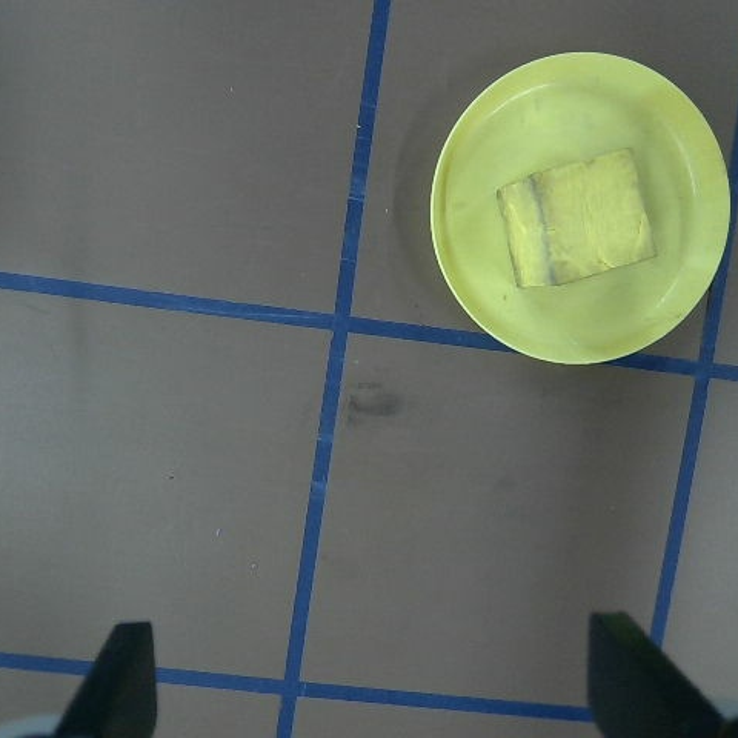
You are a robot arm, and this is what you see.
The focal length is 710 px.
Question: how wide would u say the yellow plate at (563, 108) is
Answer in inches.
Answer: The yellow plate at (563, 108) is roughly 7.1 inches across.

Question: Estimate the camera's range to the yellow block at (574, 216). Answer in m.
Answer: From the viewpoint of this photo, the yellow block at (574, 216) is 0.381 metres away.

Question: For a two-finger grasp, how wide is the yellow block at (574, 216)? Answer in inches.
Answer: The yellow block at (574, 216) has a width of 2.9 inches.

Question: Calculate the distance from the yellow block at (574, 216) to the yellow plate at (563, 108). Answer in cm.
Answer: The yellow plate at (563, 108) lies at a distance from the yellow block at (574, 216) of about 9.4 centimetres.

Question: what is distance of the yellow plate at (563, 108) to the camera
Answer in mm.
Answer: The distance between the lens and the yellow plate at (563, 108) is 433 millimetres.

